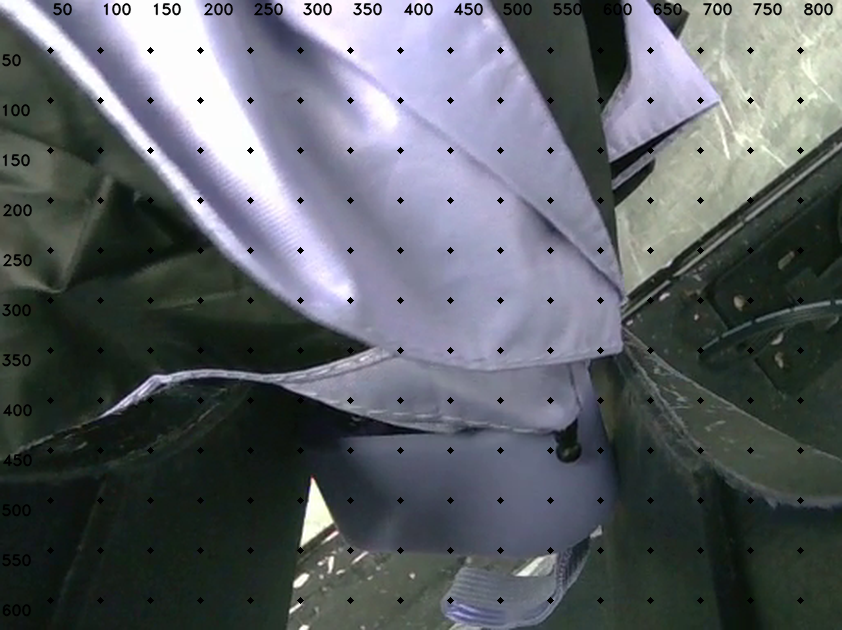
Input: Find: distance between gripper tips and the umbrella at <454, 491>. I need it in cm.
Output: 4.3
